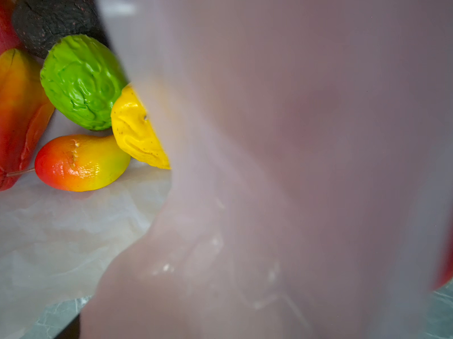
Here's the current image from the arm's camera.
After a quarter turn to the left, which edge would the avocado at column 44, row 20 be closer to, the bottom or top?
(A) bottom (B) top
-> A
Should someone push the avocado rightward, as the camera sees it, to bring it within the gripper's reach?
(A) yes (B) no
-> A
